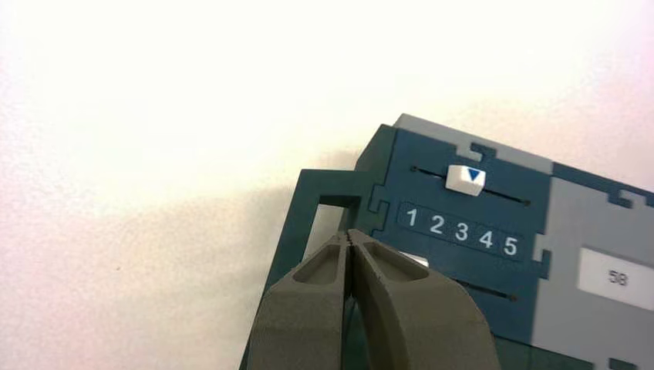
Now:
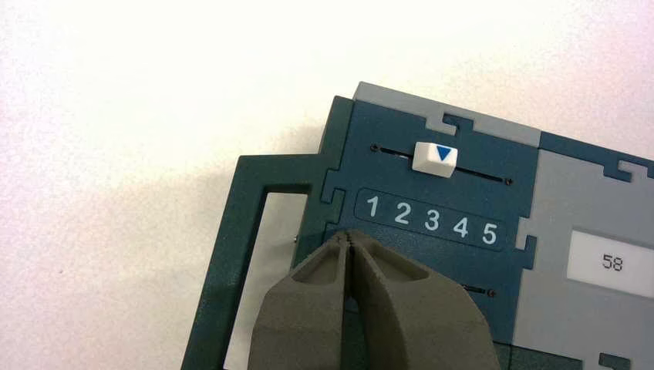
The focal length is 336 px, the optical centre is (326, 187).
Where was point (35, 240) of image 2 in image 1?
[98, 238]
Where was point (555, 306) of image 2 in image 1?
[568, 313]
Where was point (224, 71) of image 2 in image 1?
[273, 99]
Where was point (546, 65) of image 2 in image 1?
[553, 108]
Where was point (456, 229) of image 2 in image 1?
[482, 240]
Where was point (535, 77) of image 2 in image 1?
[544, 117]
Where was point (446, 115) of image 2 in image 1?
[473, 144]
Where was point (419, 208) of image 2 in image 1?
[450, 221]
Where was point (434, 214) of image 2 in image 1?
[463, 227]
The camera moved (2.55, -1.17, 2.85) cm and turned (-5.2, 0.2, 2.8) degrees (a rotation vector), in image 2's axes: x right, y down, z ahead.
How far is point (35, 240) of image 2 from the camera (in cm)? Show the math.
In image 1: (98, 238)
Lens distortion: small
Without the rotation = (98, 238) rotated by (5.2, -0.2, -2.8) degrees = (101, 218)
Disparity in x = 101 - 35 = 66 px
Pixels from centre = 101 - 326 = -225 px
Depth = (focal length * move right - pixels from centre * move ahead) / disparity = (336 * 2.55 - (-225) * 2.85) / 66 = (856.8 - (-641.25)) / 66 = 1498.05 / 66 = 22.7 cm
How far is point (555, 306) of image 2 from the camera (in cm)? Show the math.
In image 1: (568, 313)
Lens distortion: small
Without the rotation = (568, 313) rotated by (5.2, -0.2, -2.8) degrees = (565, 268)
Disparity in y = 268 - 306 = -38 px
Pixels from centre = 268 - 187 = 81 px
Depth = (focal length * move down - pixels from centre * move ahead) / disparity = (336 * (-1.17) - 81 * 2.85) / (-38) = (-393.12 - 230.85) / (-38) = -623.97 / (-38) = 16.4 cm
